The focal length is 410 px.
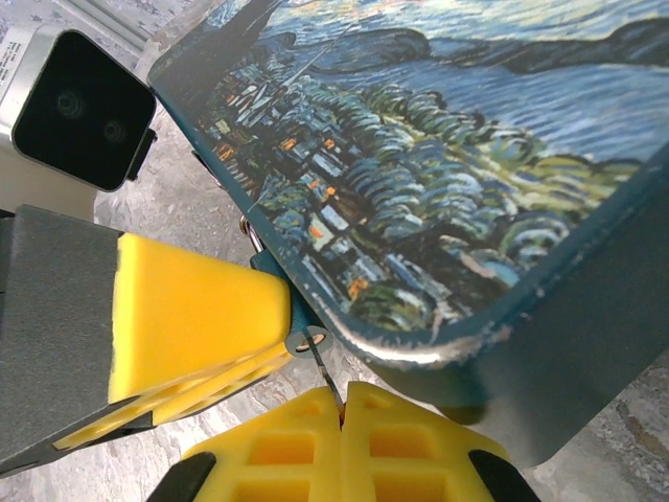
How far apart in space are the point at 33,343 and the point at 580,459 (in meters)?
0.14

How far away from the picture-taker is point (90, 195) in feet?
0.53

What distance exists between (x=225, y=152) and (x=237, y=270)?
28 millimetres

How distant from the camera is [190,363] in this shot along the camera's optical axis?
0.09 meters

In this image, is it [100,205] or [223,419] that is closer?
[223,419]

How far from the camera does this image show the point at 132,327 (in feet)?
0.27

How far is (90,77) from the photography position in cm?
13.3

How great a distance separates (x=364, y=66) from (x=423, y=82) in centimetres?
1.6

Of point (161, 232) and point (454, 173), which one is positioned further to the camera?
point (161, 232)

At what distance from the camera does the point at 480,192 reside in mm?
58

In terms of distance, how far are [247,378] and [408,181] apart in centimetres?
9.2

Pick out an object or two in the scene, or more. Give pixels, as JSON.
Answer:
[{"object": "key", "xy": [321, 368]}]

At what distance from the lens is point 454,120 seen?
6.6cm

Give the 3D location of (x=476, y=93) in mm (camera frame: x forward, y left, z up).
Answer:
(66, -23, 26)

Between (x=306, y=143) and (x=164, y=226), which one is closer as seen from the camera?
(x=306, y=143)

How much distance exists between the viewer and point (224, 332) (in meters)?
0.09

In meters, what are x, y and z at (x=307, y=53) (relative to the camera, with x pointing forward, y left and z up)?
(0.097, 0.007, 0.047)

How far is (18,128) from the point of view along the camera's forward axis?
0.394ft
